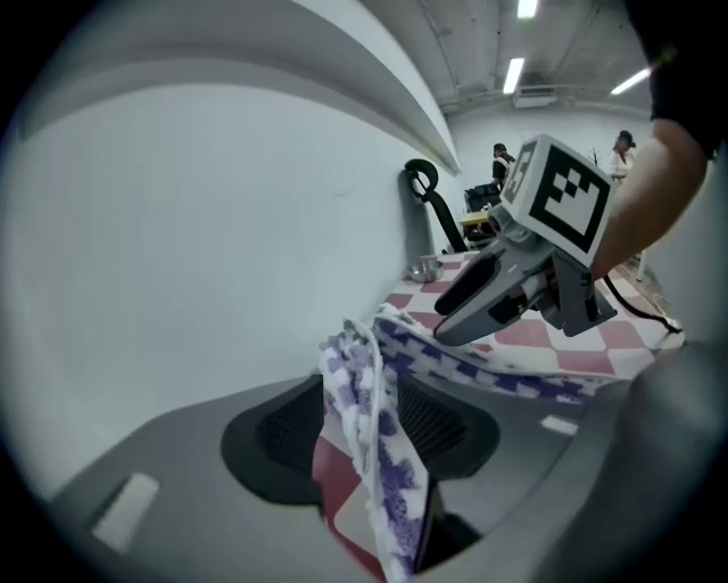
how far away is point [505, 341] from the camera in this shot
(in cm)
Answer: 17.6 centimeters
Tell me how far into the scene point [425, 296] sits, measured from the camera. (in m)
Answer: 0.332 meters
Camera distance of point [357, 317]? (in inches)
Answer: 15.1 inches
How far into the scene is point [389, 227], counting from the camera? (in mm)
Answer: 539 millimeters
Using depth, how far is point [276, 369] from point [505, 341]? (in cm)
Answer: 32.0 centimeters
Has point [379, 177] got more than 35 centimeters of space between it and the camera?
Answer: Yes
